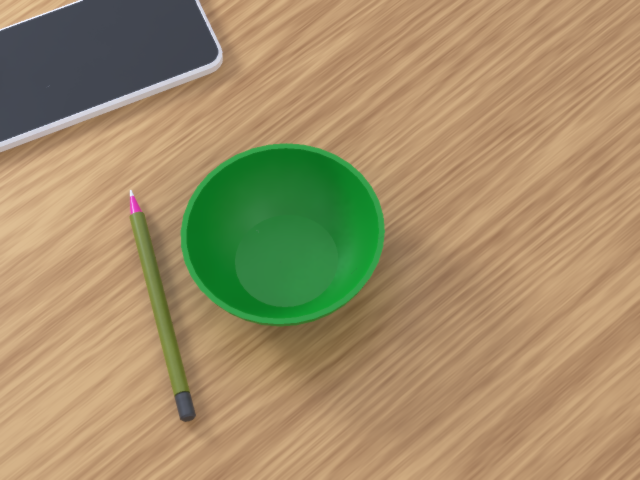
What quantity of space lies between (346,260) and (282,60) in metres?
0.14

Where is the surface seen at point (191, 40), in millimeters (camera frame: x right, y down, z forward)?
(-73, -113, 973)

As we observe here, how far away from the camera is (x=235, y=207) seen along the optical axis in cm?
91.4

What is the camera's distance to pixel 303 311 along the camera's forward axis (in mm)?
888

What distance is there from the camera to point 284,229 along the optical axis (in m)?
0.92

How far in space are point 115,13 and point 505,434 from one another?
333mm

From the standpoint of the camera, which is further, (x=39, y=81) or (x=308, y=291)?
(x=39, y=81)

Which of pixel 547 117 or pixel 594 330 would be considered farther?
pixel 547 117

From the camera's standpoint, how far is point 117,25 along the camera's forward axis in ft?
3.21

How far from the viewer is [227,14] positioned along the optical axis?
99.0 centimetres

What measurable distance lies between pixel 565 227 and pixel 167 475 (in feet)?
0.81

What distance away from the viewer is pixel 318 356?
887 millimetres

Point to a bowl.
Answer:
[282, 234]

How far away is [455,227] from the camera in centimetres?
91.8

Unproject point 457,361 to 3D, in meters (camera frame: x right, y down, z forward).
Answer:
(0.071, 0.062, 0.882)

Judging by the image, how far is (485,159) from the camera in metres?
0.94

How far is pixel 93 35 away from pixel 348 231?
0.20m
